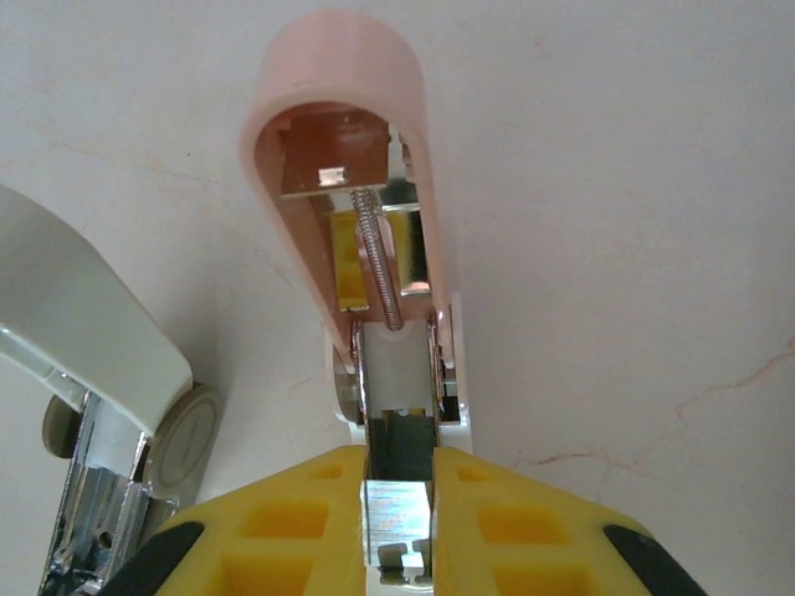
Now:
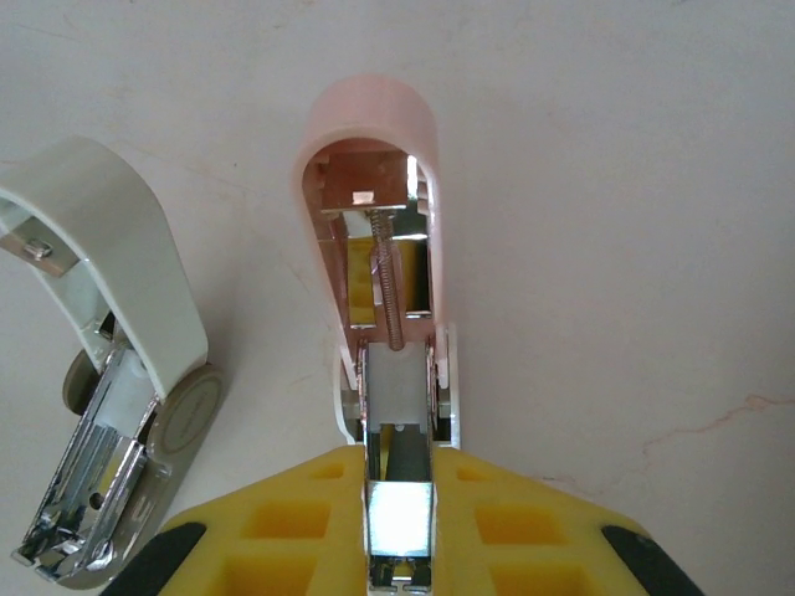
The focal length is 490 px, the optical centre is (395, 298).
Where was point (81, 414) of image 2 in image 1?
[69, 457]
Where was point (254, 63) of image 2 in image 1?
[188, 30]
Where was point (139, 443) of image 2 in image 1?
[136, 482]
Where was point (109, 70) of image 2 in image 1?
[27, 61]
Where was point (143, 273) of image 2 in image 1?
[85, 324]
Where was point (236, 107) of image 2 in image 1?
[178, 86]
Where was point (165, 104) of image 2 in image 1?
[99, 94]
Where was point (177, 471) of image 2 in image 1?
[184, 501]
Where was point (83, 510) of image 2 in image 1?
[96, 551]
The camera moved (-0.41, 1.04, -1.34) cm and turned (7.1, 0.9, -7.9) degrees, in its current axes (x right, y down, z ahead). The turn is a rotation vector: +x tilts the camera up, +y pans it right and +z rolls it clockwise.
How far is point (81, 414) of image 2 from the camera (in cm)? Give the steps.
In image 1: (69, 457)
Lens distortion: small
Corrected for the turn = (69, 457) rotated by (-7.1, -0.9, 7.9) degrees = (19, 479)
Shift in y = 479 - 414 = 65 px
Pixels from centre = 479 - 298 = 181 px
Depth = (focal length × move down - pixels from centre × move ahead) / shift = (490 × 1.04 - 181 × (-1.34)) / 65 = (509.6 - (-242.54)) / 65 = 752.14 / 65 = 11.6 cm
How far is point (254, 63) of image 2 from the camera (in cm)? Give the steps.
In image 1: (188, 30)
Lens distortion: small
Corrected for the turn = (188, 30) rotated by (-7.1, -0.9, 7.9) degrees = (224, 78)
Shift in x = 224 - 254 = -30 px
Pixels from centre = 224 - 395 = -171 px
Depth = (focal length × move right - pixels from centre × move ahead) / shift = (490 × (-0.41) - (-171) × (-1.34)) / (-30) = (-200.9 - 229.14) / (-30) = -430.04 / (-30) = 14.3 cm
